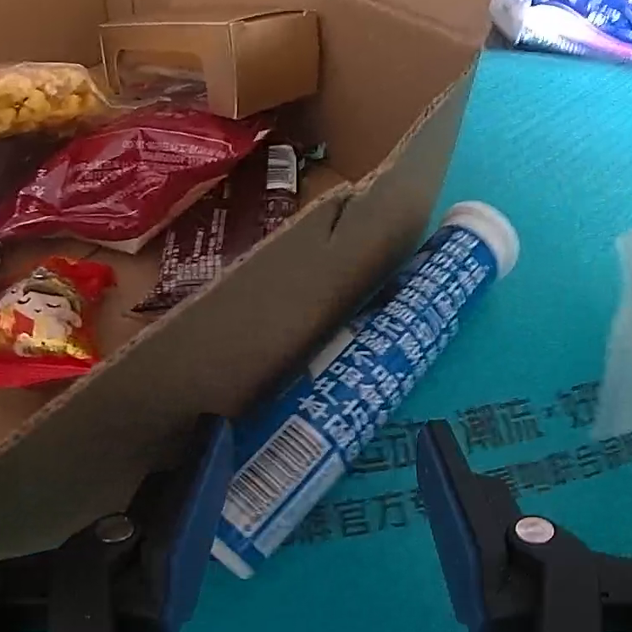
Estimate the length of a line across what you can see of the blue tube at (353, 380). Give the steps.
True size ≈ 2.6 cm
Endpoints: (322, 353), (391, 415)
Size in pixels = √((391 − 322)² + (415 − 353)²) = 93 px
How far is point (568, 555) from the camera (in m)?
0.07
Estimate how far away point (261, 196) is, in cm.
18.2
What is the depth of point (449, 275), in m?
0.17
